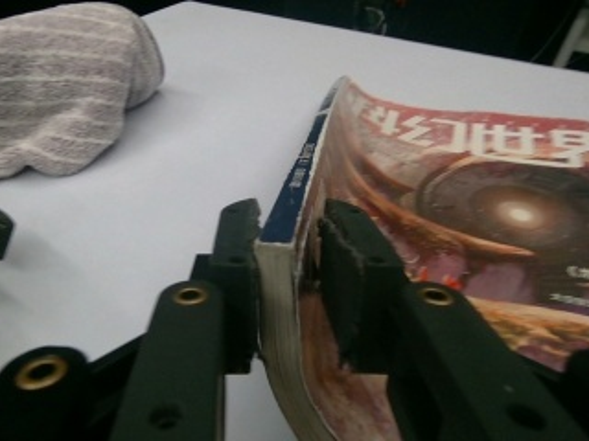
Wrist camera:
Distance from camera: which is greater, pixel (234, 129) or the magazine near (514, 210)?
Pixel (234, 129)

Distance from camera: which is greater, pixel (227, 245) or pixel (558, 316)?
Pixel (558, 316)

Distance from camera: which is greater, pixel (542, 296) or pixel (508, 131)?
Pixel (508, 131)

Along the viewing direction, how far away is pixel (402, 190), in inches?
8.9in

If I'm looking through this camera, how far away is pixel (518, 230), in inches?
8.1in

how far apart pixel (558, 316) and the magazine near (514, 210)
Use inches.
2.5in

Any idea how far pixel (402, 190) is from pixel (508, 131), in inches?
4.4in

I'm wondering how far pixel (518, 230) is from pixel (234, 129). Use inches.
7.2in

